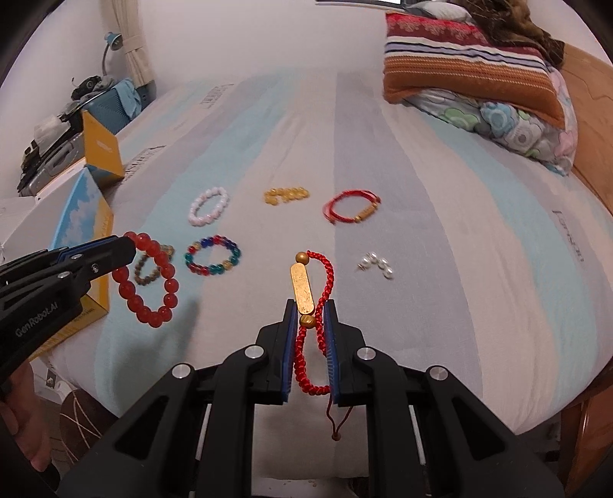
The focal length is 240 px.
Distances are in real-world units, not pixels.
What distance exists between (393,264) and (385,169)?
200mm

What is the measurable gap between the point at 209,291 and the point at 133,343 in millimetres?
115

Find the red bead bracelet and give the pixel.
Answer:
(147, 277)

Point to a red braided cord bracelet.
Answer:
(320,302)

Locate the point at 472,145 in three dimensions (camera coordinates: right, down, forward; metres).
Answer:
(0.438, -0.286, 0.494)

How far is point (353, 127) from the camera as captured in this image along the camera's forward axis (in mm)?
516

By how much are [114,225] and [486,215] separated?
63.1 cm

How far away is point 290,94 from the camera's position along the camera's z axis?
2.350 ft

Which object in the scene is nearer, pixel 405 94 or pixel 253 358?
pixel 253 358

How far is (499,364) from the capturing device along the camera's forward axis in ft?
0.537

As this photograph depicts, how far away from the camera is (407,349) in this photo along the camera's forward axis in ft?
0.625

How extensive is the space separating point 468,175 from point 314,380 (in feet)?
1.461

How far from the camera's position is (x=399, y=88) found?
638 millimetres

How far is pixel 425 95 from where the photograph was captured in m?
0.607

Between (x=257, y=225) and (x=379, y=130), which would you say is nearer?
(x=257, y=225)

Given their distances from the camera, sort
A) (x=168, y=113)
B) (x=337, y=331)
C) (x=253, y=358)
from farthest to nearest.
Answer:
(x=168, y=113), (x=337, y=331), (x=253, y=358)

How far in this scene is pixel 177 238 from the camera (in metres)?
0.281

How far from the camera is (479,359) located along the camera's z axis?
173 mm

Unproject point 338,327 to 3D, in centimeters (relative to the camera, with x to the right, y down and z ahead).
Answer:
(1.1, 3.3, 9.6)
